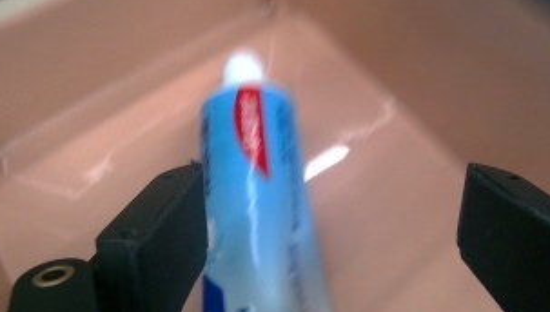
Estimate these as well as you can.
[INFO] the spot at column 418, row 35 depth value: 6 inches
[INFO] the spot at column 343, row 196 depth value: 7 inches
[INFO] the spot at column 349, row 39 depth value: 7 inches
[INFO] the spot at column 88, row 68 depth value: 7 inches
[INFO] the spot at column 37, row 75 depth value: 7 inches
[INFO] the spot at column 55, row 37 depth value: 6 inches
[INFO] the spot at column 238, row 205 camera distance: 5 inches
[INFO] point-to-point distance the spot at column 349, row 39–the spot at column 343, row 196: 3 inches
